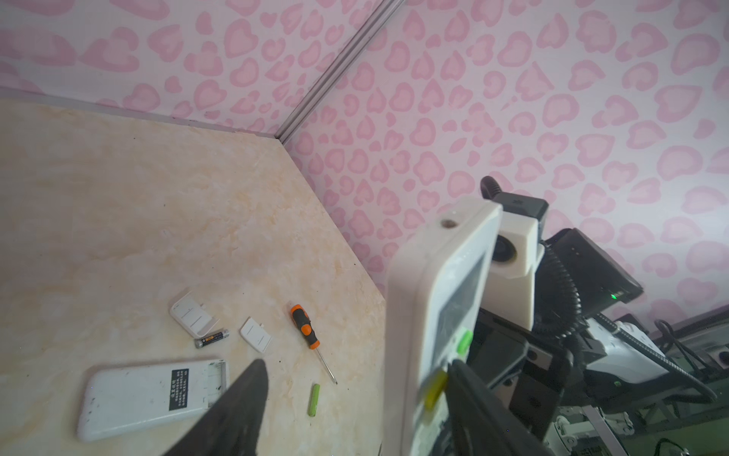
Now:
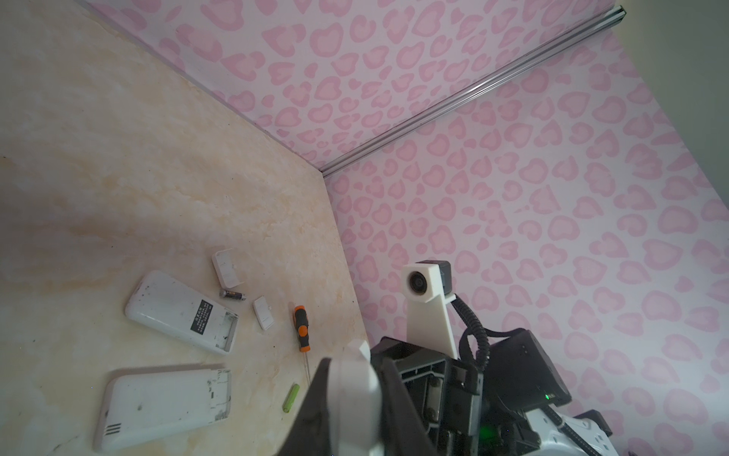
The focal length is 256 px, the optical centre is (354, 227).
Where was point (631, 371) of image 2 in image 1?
[650, 238]
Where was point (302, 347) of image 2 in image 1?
[311, 344]
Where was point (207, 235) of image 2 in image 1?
[155, 289]
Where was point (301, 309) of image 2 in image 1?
[297, 309]
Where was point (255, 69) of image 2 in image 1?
[131, 53]
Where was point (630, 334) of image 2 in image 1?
[647, 202]
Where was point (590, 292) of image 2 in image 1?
[599, 172]
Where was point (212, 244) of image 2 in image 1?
[166, 297]
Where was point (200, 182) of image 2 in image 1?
[121, 233]
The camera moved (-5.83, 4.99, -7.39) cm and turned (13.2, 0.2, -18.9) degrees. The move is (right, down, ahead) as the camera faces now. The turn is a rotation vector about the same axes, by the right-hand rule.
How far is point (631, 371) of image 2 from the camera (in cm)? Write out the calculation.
Match in image 1: (650, 238)
Lens distortion: small, but non-square pixels can throw off triangulation
Estimated depth ~ 62.1 cm
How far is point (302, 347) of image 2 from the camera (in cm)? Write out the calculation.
Match in image 1: (311, 344)
Lens distortion: small, but non-square pixels can throw off triangulation
Estimated depth ~ 48.2 cm
